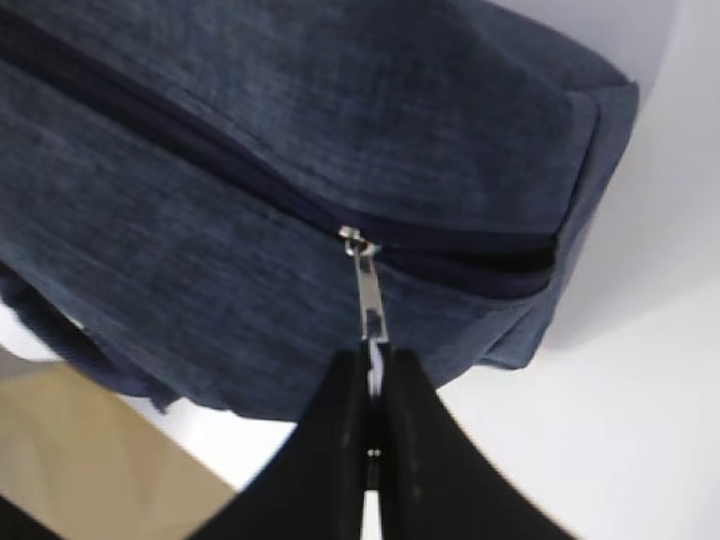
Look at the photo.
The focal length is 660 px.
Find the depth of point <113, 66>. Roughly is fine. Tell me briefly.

I'd say 16 cm.

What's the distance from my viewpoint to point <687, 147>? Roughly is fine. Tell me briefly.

The depth is 27 cm.

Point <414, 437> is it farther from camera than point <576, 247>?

Nope

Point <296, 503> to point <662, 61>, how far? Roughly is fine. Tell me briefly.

It's about 27 cm.

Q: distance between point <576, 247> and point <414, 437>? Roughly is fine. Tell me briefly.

23 cm or so.

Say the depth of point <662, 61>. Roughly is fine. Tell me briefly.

Close to 28 cm.

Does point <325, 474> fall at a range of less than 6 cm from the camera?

Nope

